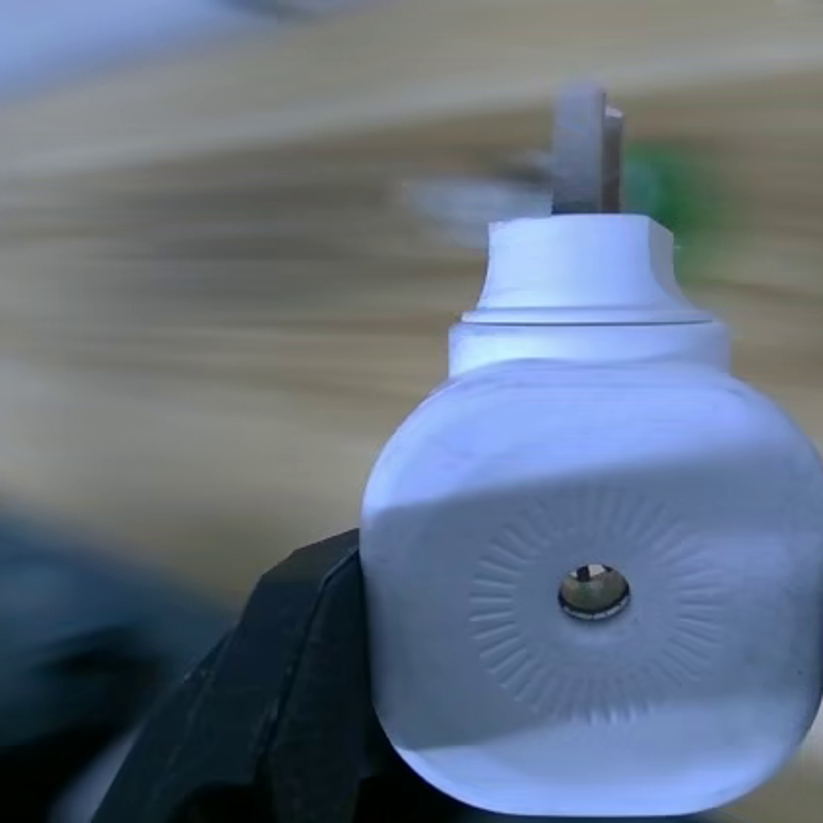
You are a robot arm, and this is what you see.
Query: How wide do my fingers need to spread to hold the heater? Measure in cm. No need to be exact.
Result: 5 centimeters
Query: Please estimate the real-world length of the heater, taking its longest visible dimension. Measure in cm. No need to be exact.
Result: 9 centimeters
